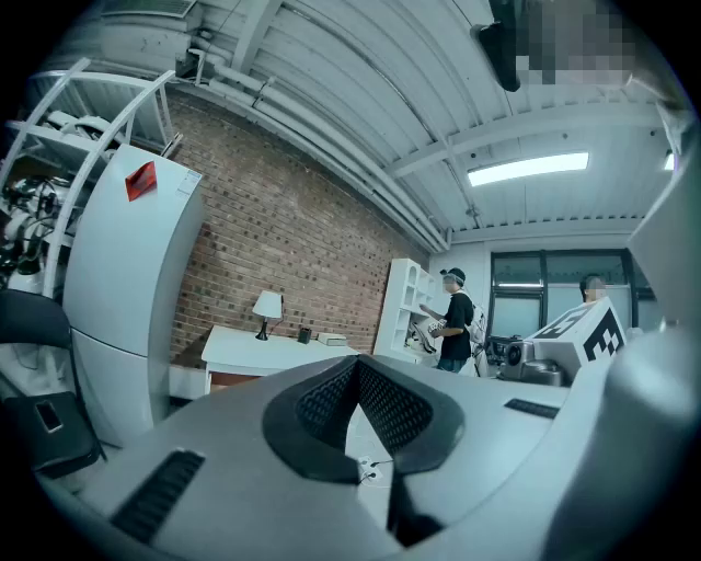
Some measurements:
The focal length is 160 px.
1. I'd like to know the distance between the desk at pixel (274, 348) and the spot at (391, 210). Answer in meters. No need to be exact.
2.1 meters
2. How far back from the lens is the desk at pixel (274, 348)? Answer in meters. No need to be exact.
1.0 meters
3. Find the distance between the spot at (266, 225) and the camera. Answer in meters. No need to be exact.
1.3 meters
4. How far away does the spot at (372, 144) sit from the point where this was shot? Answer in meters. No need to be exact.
1.6 meters
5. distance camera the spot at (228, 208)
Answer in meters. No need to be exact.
1.1 meters
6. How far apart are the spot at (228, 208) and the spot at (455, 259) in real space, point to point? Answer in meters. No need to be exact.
3.4 meters
